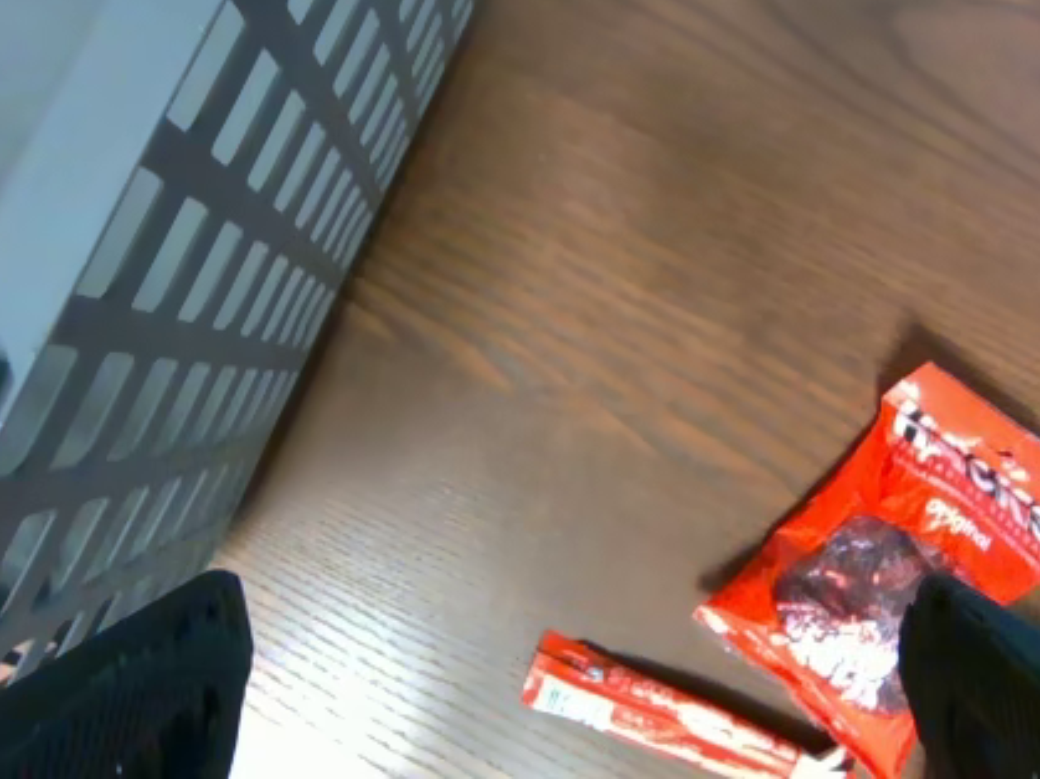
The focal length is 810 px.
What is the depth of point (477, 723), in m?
0.363
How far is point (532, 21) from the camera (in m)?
0.401
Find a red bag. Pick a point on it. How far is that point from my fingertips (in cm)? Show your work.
Where the fingertips would meet: at (561, 618), depth ≈ 9.5 cm
Red bag: at (951, 497), depth ≈ 34.9 cm
Forward = object depth − fingertip depth = 34.9 − 9.5 = 25.4 cm
Right of the fingertips ≈ 16.7 cm
Down from the fingertips ≈ 3.8 cm
Distance = √(forward² + right² + down²) = √(25.4² + 16.7² + 3.8²) = 30.6 cm
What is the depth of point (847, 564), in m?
0.352
